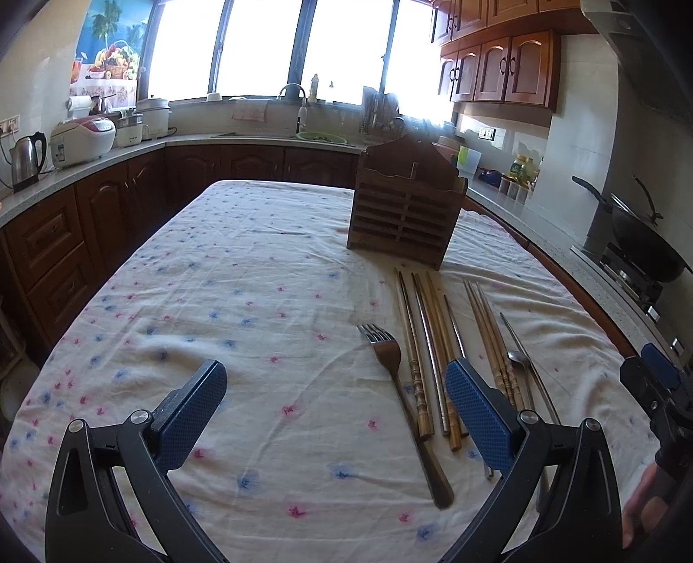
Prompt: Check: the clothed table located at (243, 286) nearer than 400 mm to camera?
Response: yes

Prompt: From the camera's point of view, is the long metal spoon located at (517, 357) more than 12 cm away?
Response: yes

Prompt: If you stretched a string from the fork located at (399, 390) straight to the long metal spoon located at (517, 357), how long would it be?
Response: 14.4 cm

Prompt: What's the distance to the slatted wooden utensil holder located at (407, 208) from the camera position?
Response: 33.0 cm

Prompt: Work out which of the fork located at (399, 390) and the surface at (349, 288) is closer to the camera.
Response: the fork located at (399, 390)

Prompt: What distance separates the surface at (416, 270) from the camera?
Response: 35.0 cm

